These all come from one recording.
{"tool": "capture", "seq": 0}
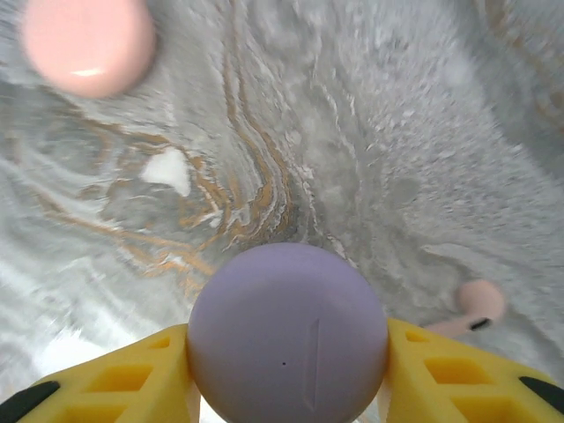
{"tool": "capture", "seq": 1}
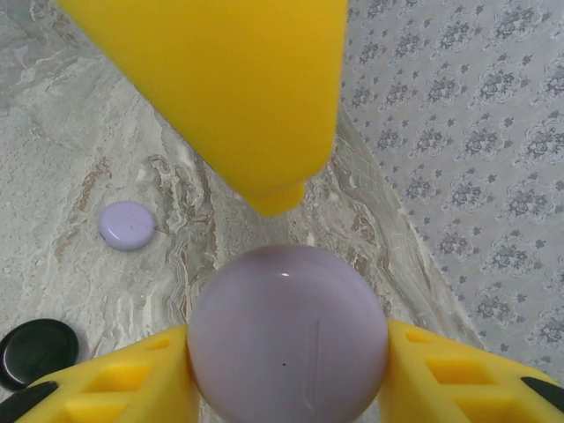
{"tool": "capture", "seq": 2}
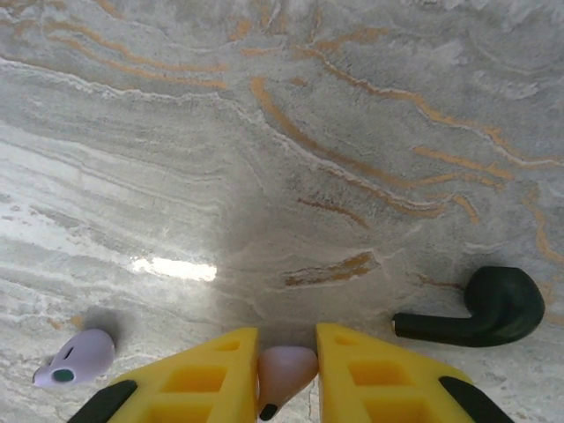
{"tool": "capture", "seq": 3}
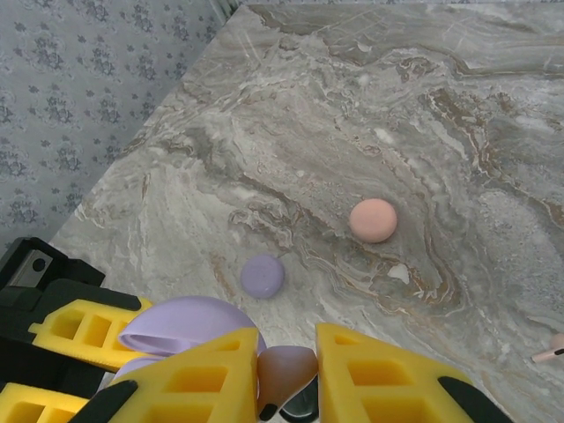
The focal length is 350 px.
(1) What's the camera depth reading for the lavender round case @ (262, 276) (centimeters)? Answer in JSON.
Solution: {"answer_cm": 37}
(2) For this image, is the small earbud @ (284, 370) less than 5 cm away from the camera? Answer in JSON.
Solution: {"answer": false}
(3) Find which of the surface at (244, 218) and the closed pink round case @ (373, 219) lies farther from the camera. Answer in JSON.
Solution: {"answer": "surface at (244, 218)"}
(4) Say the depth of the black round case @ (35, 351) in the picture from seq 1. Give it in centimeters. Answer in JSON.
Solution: {"answer_cm": 24}
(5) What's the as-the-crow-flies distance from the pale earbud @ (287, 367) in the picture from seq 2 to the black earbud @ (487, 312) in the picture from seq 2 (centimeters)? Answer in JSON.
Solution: {"answer_cm": 5}
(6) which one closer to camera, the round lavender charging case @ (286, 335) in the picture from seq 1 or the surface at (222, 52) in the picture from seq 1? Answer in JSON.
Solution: {"answer": "surface at (222, 52) in the picture from seq 1"}
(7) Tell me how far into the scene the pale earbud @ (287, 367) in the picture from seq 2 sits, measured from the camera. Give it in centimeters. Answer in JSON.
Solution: {"answer_cm": 9}
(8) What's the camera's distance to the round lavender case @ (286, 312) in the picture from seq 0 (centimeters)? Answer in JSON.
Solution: {"answer_cm": 8}
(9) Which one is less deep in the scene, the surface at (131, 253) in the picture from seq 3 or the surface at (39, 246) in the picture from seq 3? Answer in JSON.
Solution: {"answer": "surface at (39, 246) in the picture from seq 3"}
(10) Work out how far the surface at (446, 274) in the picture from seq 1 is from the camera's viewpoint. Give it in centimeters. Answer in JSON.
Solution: {"answer_cm": 60}
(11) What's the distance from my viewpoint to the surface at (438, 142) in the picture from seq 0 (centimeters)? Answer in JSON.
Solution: {"answer_cm": 14}
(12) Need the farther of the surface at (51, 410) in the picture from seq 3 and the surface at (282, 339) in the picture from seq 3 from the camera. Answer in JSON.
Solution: {"answer": "surface at (282, 339) in the picture from seq 3"}
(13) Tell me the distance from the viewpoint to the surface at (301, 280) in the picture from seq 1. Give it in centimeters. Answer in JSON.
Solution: {"answer_cm": 8}
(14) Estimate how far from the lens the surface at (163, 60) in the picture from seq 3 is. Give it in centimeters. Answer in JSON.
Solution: {"answer_cm": 70}
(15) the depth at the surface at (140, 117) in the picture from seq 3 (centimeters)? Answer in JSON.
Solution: {"answer_cm": 70}
